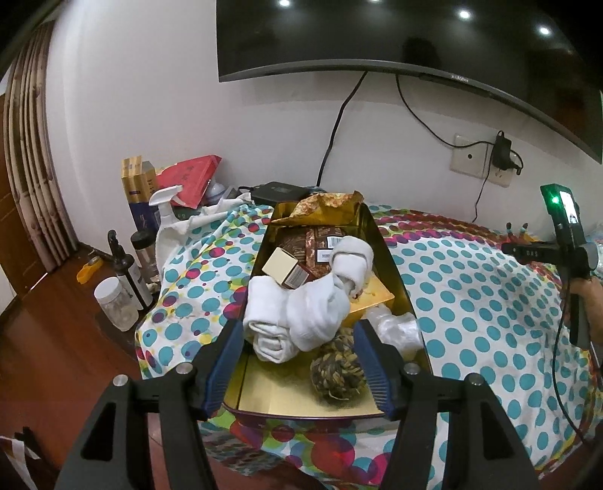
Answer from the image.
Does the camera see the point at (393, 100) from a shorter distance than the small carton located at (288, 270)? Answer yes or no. no
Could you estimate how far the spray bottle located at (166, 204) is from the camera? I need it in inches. Maybe 17.6 in.
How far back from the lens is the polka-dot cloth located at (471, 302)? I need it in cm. I'd say 25.8 cm.
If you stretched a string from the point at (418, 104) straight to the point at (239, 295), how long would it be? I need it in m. Just about 0.503 m.
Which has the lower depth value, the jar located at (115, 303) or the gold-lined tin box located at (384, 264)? The gold-lined tin box is the nearer one.
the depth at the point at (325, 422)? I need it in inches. Roughly 4.9 in.
